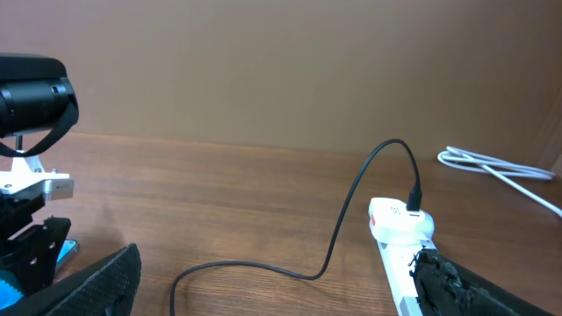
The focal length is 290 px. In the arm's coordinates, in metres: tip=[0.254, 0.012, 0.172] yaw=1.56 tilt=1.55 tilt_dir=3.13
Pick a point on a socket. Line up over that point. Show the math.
Socket: pixel (399, 223)
Where the gripper would land: below the image
Error right in the image: about 0.148 m
Error up in the image: about 0.197 m
Image right, in the arm's axes = (cos(yaw), sin(yaw)) = (cos(1.56), sin(1.56)) = (0.011, 1.000)
Image up, in the arm's axes = (-sin(yaw), cos(yaw)) = (-1.000, 0.011)
Move = error right * image right + error up * image up = 0.148 * (0.011, 1.000) + 0.197 * (-1.000, 0.011) = (-0.195, 0.150) m
Target = tip + move = (0.254, 0.012) + (-0.195, 0.150) = (0.059, 0.162) m
Distance to move = sqrt((-0.195)^2 + 0.150^2) = 0.246 m
Lined up before the move (within 0.02 m)? 0.246 >= 0.02, so no
